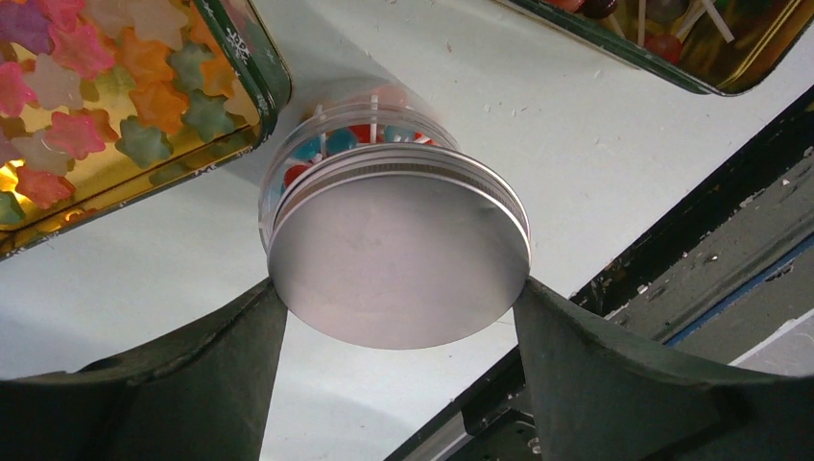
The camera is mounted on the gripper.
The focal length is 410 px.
how wide would u say the round silver lid is
2.9 inches
The round silver lid is how far from the camera?
4.7 inches
